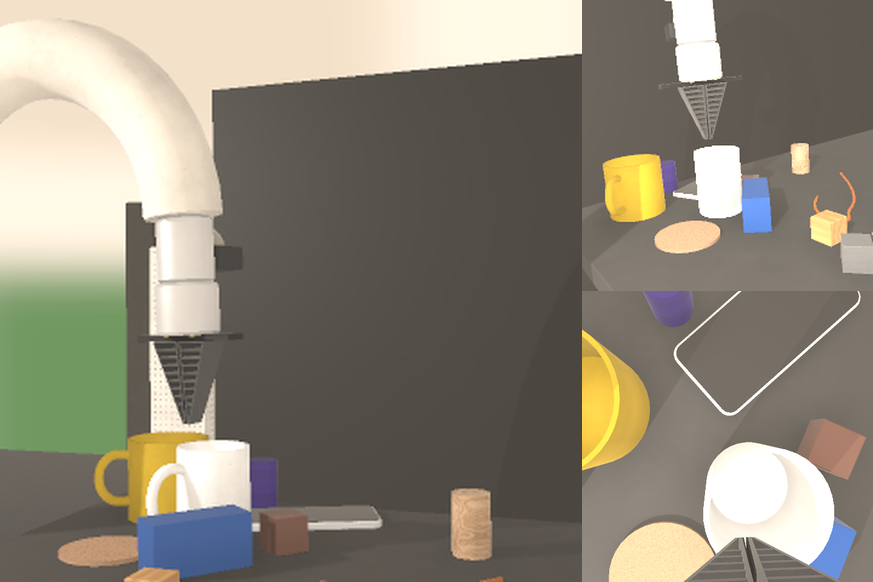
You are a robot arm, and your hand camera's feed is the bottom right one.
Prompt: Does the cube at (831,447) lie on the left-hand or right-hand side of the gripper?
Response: right

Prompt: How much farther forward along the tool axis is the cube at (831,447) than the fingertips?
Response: 3.4 inches

